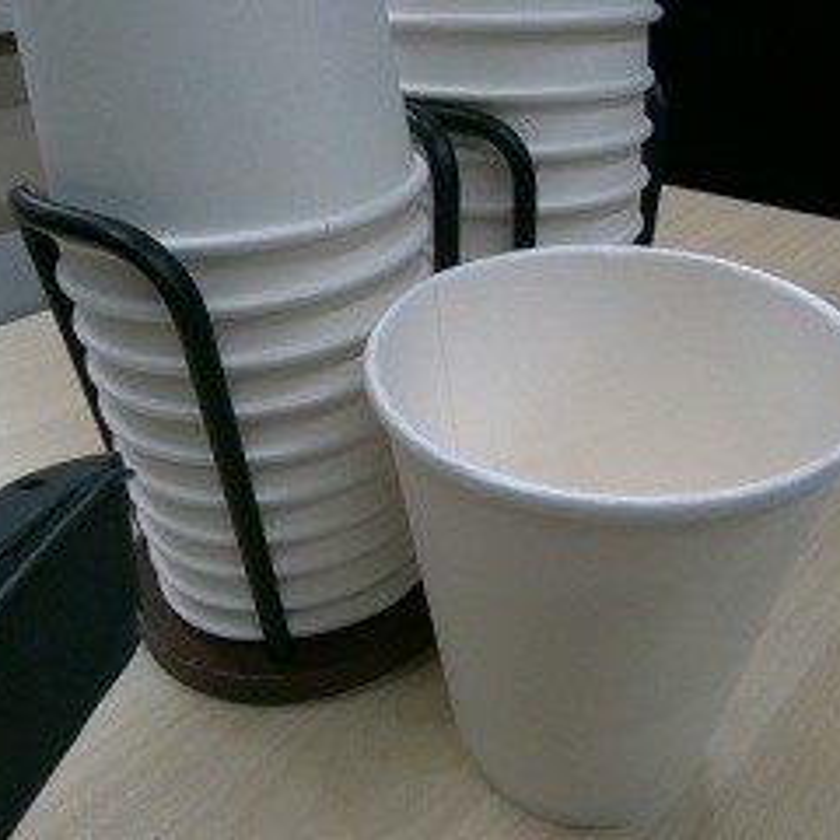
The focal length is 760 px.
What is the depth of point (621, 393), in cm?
17.8
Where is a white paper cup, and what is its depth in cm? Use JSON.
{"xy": [628, 393], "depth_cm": 17.7}
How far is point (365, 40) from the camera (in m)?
0.148
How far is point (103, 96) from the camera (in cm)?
13.4
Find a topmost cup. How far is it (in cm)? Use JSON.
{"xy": [218, 117], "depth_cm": 13.5}
